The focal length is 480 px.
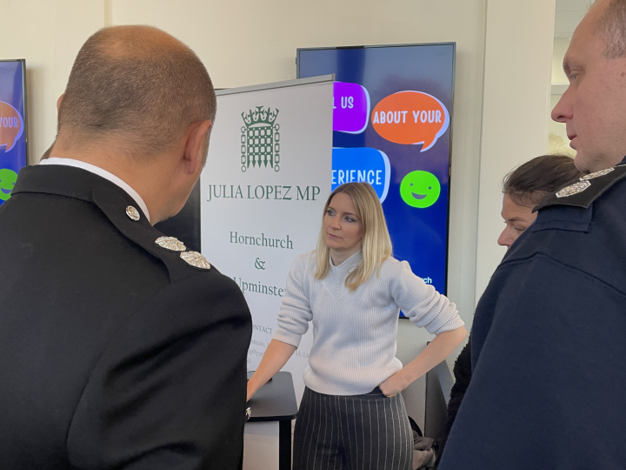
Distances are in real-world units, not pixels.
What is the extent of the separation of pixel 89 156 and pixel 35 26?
3.49 metres

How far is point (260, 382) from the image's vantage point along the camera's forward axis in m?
1.79

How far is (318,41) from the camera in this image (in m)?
3.08

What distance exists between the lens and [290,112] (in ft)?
7.24

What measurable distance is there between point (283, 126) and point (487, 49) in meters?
1.42

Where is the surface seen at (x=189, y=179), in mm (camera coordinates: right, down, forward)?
(-231, -103, 894)

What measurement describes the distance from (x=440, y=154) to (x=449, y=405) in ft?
5.56

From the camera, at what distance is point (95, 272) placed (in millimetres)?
667

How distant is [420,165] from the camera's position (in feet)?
9.52

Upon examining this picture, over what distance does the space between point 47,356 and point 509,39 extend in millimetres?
2918

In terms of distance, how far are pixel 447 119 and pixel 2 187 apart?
318cm

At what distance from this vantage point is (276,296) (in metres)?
2.38

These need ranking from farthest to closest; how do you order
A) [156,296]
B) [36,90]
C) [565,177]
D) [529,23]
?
[36,90] > [529,23] > [565,177] > [156,296]

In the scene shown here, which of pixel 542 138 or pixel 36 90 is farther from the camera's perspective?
pixel 36 90

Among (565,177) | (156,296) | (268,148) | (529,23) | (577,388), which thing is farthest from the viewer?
(529,23)

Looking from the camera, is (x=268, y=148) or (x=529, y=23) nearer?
(x=268, y=148)

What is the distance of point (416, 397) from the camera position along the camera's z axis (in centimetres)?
304

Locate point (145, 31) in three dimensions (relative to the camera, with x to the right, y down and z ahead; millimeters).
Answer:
(-285, -346, 819)

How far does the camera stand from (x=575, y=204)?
506mm

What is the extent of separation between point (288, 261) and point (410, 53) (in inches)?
59.7

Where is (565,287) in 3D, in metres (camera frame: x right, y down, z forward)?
(0.26, 0.05, 0.47)

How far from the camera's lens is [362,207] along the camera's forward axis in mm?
2029
